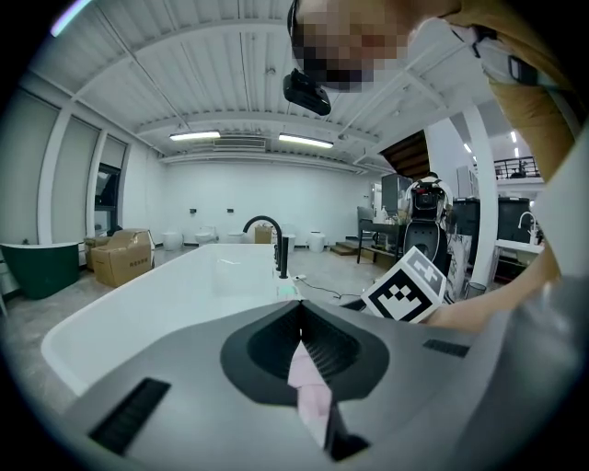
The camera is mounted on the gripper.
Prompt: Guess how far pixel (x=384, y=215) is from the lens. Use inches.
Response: About 83.7in.

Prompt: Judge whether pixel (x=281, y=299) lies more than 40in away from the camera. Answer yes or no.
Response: No.

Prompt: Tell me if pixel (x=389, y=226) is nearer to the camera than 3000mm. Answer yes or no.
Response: Yes.

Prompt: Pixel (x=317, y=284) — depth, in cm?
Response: About 179.5cm.

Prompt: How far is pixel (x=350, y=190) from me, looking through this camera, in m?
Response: About 4.250m.

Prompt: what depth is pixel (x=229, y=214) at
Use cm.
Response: About 360.0cm.

